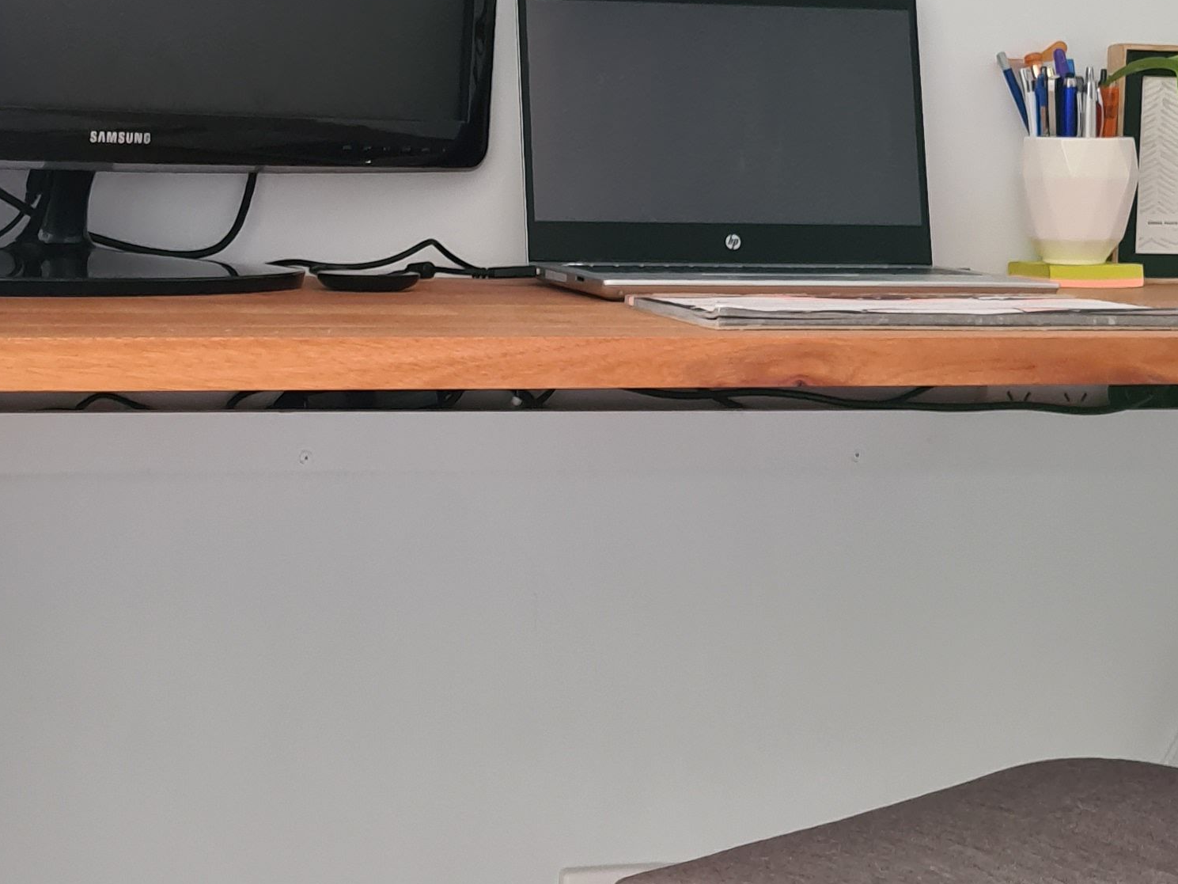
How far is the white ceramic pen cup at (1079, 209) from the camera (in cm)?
173.5
